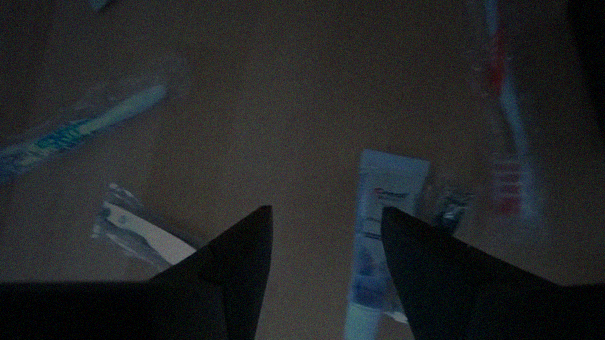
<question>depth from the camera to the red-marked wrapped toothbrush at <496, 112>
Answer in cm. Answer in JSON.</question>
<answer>{"value_cm": 16.7}</answer>
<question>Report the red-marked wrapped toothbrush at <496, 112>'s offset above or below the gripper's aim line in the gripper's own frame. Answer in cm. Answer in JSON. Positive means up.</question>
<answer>{"up_cm": 2.6}</answer>
